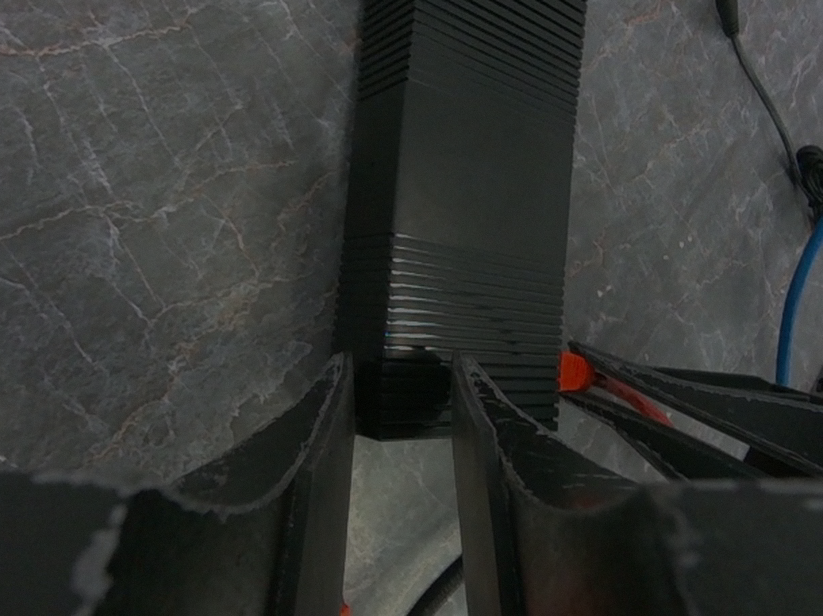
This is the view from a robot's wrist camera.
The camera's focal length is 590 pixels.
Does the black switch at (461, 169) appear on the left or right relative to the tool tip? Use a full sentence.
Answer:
To bring the tool in line with the black switch at (461, 169), nudge it right.
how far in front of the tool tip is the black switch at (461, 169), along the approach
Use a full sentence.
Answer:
Along the gripper's pointing direction, the black switch at (461, 169) lies ahead of the fingertips by 4.6 centimetres.
